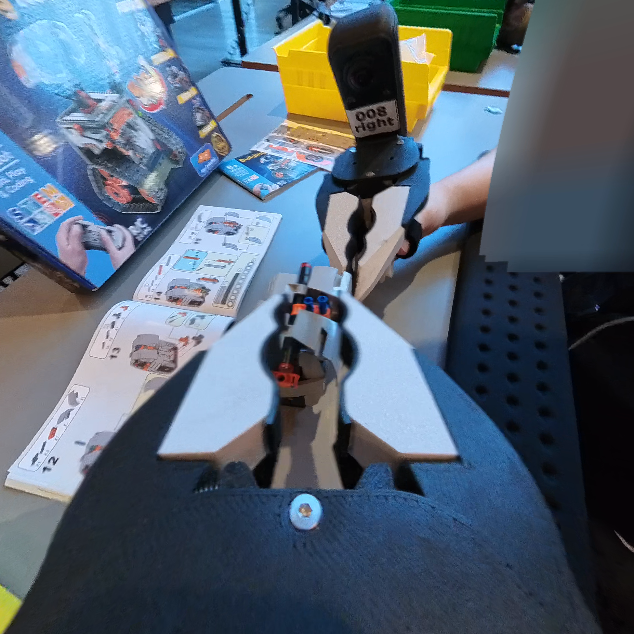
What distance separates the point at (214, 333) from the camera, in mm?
That's 271 mm.
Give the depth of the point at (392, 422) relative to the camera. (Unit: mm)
About 70 mm.
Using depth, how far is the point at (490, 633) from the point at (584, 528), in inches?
Estimated: 8.9 in.
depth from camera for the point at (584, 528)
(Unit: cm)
The depth is 17.9 cm.
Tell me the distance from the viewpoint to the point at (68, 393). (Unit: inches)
Depth: 9.8 in.
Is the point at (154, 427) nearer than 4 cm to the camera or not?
no
